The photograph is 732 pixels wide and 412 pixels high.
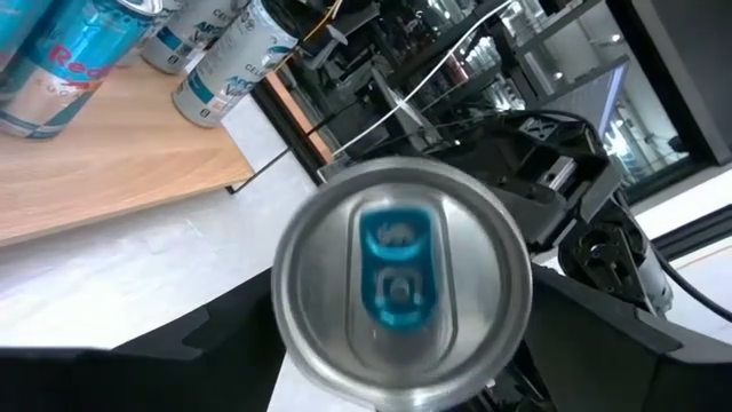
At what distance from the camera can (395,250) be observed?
7.6 cm

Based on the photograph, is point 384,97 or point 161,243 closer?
point 161,243

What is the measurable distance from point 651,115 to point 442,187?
3799mm

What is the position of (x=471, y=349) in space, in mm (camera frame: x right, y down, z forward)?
(20, 28, 74)

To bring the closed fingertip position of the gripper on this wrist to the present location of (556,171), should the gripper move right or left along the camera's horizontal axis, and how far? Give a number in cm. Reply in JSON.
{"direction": "right", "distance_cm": 9.7}

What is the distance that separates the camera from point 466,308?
0.07 m

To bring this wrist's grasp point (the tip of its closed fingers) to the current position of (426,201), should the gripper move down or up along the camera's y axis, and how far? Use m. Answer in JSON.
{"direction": "up", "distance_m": 0.021}

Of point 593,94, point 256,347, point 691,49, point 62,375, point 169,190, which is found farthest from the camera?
point 691,49

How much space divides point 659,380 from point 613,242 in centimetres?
22.7

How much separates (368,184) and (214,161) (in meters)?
0.38

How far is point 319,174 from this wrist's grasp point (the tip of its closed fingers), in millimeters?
608

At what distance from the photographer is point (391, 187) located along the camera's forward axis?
7.7 centimetres

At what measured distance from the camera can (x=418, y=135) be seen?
1.10 meters

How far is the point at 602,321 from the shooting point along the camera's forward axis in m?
0.07

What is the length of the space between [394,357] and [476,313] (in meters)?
0.02

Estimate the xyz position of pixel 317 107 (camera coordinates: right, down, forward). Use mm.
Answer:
(-489, -969, 3480)

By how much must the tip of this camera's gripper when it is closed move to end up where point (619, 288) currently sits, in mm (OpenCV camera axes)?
(152, 32, 128)

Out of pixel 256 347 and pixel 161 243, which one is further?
pixel 161 243

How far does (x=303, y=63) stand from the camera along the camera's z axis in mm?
3135

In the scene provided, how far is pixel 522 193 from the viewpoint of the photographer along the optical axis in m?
0.20

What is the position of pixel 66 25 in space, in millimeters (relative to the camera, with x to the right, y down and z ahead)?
(-171, -104, 207)

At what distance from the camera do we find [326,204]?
0.08 metres

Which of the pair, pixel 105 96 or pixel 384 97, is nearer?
pixel 105 96

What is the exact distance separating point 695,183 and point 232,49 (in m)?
3.52

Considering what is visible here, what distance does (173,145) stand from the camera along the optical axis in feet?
1.22

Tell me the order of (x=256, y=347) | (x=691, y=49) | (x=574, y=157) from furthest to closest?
(x=691, y=49) → (x=574, y=157) → (x=256, y=347)
